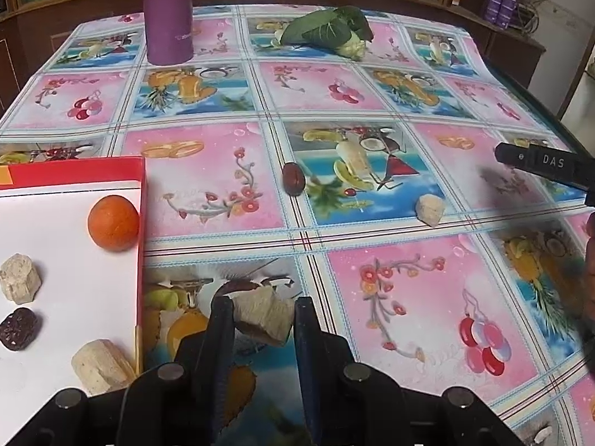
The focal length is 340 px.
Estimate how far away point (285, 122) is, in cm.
31.8
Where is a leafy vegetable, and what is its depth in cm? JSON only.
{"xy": [329, 27], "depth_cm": 43.6}
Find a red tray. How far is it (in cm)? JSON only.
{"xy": [17, 174], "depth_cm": 21.1}
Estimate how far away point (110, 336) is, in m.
0.166
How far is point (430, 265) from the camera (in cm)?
21.8
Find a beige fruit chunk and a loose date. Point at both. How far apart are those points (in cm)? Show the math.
Beige fruit chunk: at (262, 320), depth ≈ 11.9 cm
Loose date: at (293, 177), depth ≈ 25.1 cm
Offset in the image plane ≈ 6.9 cm
Depth offset = 25.1 − 11.9 = 13.2 cm
Total distance = √(offset in the image plane² + depth offset²) = √(6.9² + 13.2²) = 14.9 cm
